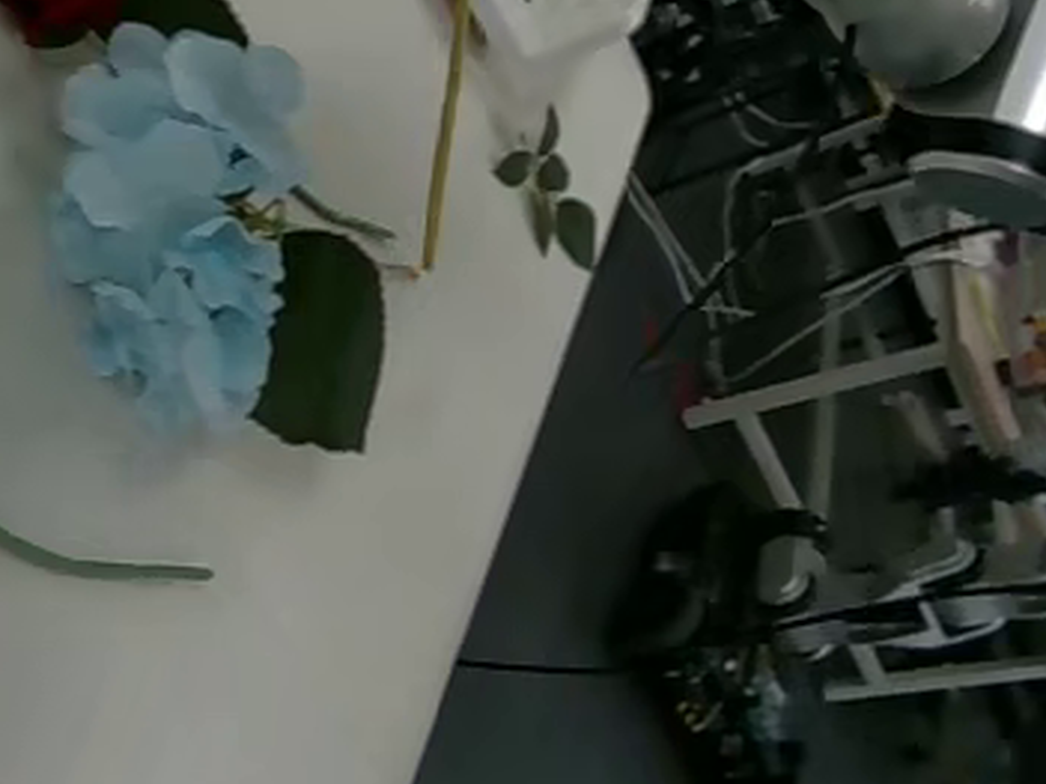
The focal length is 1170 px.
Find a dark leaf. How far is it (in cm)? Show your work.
Position in the image: (329, 344)
Opposite edges: (308, 443), (343, 240)
Span in the image = sqrt((343 - 308)^2 + (443 - 240)^2) = 206 px
Physical span: about 8.9 cm
Depth = focal length * physical span / span in the image = 1170 * 8.9 / 206 = 50.5 cm
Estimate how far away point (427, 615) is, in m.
0.634
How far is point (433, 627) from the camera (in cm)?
63.6
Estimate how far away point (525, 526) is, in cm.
233.8
